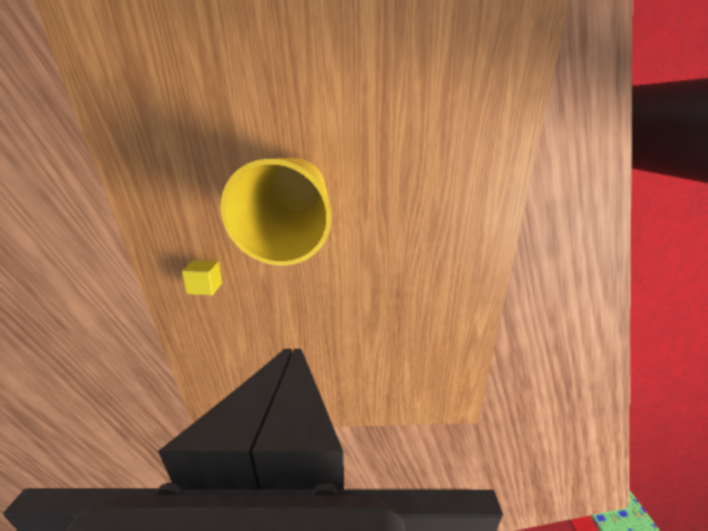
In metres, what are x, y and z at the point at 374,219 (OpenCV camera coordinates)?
(0.019, -0.043, 0.292)

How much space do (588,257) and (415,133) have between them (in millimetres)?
216

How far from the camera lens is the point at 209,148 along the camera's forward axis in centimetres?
26.3

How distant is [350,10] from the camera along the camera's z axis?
0.735ft

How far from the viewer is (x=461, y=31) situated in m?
0.230

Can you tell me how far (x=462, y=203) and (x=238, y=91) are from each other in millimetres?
210

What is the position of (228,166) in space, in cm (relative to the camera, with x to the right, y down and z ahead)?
(-10.8, -8.5, 27.0)

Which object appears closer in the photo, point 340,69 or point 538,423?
point 340,69

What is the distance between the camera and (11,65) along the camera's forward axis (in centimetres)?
23.6

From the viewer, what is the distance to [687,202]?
1146 mm

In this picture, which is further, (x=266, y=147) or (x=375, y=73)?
(x=266, y=147)

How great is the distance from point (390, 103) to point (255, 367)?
0.313 m

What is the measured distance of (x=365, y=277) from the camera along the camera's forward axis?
1.045 feet

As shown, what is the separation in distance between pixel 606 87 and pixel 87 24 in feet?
1.293

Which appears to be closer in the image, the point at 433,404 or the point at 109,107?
the point at 109,107

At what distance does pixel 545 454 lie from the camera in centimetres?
44.8

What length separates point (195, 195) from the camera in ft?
0.919
